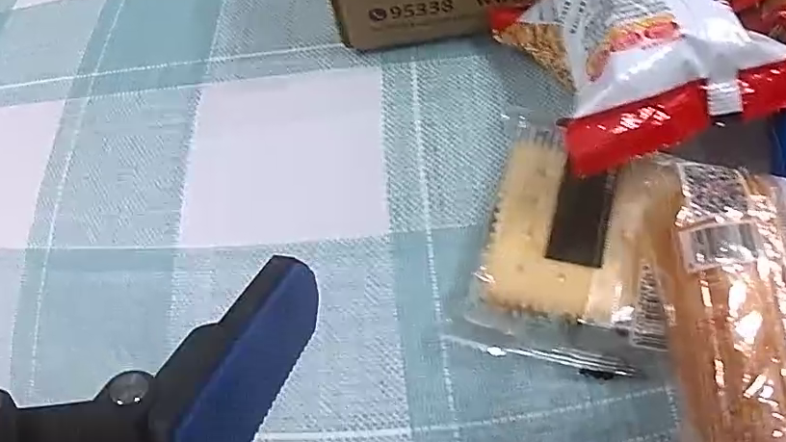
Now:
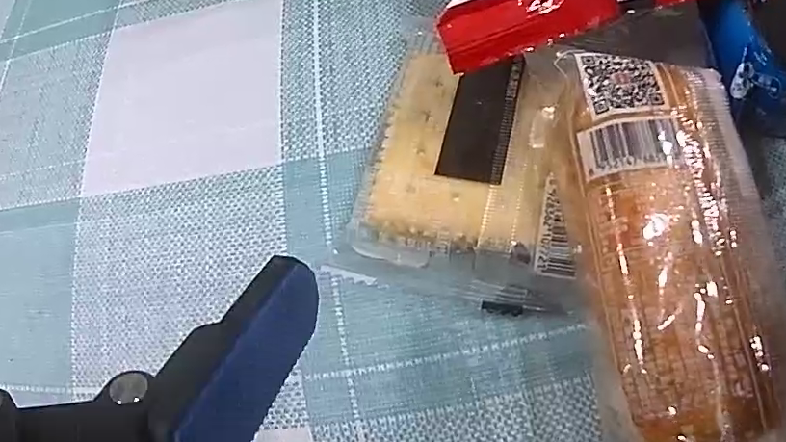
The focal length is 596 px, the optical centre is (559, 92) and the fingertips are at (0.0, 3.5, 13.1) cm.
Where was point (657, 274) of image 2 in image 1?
[741, 350]
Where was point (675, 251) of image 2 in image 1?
[757, 331]
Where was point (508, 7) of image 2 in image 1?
[623, 120]
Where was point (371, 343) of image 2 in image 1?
[477, 400]
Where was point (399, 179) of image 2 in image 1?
[510, 259]
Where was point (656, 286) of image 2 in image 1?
[740, 359]
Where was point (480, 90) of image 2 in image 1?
[582, 183]
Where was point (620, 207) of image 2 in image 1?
[715, 296]
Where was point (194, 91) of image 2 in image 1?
[296, 155]
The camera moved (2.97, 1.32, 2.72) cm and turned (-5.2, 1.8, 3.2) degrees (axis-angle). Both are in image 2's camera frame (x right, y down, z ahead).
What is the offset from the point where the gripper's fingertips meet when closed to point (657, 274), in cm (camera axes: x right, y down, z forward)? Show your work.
In image 1: (741, 350)
Lens distortion: too large to triangulate
Estimated depth ≈ 12.2 cm
Right of the camera ≈ 2.1 cm
Down from the camera ≈ 3.9 cm
From the fingertips = (right, down, depth) - fingertips = (2.1, 3.9, 12.2) - (0.0, 3.5, 13.1) = (2.1, 0.4, -0.9) cm
Between the fingers? maybe
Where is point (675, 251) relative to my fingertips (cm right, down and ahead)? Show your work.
In image 1: (757, 331)
Lens distortion: too large to triangulate
Estimated depth ≈ 12.4 cm
Right of the camera ≈ 2.5 cm
Down from the camera ≈ 3.5 cm
From the fingertips = (right, down, depth) - fingertips = (2.5, 3.5, 12.4) - (0.0, 3.5, 13.1) = (2.5, 0.0, -0.7) cm
Between the fingers? maybe
